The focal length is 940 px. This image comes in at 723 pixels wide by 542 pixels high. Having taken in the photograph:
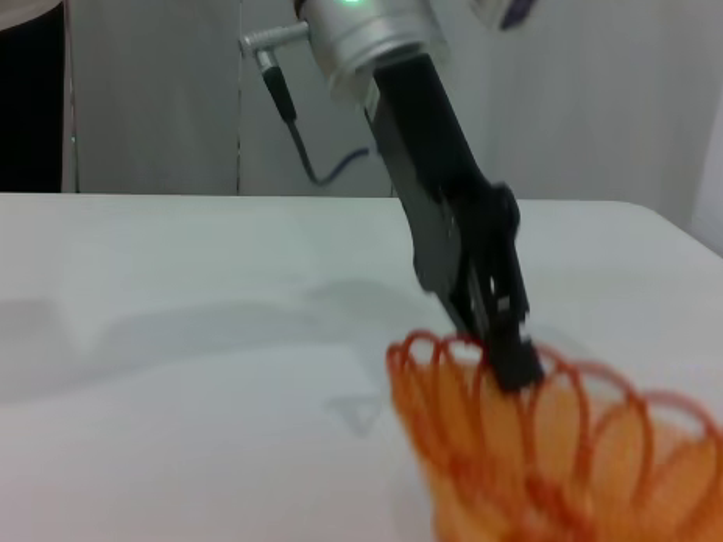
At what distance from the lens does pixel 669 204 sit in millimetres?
1009

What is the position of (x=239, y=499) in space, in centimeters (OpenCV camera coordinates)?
(-5.5, 10.3, 42.9)

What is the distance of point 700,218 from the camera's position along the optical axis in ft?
2.77

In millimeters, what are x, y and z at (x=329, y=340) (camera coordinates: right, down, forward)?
(-19, 42, 575)

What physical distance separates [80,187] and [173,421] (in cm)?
136.2

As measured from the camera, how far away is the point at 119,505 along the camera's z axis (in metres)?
0.42

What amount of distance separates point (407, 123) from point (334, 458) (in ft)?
0.55

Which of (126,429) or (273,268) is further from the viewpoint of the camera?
(273,268)

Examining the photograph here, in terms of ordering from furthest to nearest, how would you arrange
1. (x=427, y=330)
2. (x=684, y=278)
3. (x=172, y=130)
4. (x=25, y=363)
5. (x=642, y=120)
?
(x=172, y=130)
(x=642, y=120)
(x=684, y=278)
(x=427, y=330)
(x=25, y=363)

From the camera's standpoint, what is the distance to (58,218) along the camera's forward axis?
2.307 ft

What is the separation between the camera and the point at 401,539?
1.369ft

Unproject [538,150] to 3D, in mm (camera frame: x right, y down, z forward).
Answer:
(243, -166, 1299)

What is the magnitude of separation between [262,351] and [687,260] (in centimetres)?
38.1

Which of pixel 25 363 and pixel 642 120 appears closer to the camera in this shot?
pixel 25 363

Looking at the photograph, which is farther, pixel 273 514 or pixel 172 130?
pixel 172 130

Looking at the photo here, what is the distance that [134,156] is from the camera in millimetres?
1737

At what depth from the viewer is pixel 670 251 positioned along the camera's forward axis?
0.77 m

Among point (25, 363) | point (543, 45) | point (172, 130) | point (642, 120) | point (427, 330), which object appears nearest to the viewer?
point (25, 363)

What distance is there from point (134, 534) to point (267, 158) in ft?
4.82

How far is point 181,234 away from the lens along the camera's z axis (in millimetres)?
700

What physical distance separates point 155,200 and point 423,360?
309 mm

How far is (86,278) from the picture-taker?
61.7 cm

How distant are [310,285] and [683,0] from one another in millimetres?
576
